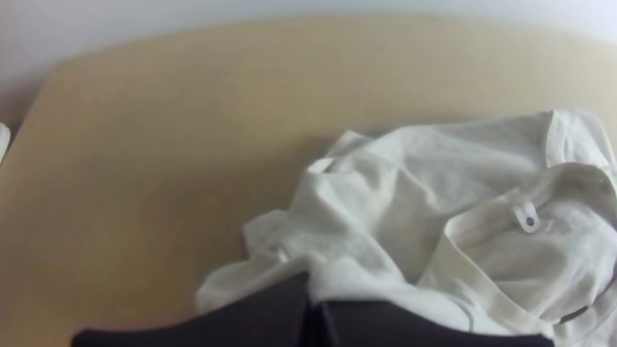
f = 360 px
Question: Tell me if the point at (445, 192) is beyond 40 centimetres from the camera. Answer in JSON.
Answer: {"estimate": false}

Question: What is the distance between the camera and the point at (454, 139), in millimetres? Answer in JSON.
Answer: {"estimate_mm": 279}

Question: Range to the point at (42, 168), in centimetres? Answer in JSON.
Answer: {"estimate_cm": 30}

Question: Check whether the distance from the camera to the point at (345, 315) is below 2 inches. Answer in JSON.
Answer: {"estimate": false}

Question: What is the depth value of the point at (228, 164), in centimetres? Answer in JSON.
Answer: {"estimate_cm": 30}

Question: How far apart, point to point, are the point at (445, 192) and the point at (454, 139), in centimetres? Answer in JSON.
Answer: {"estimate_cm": 7}

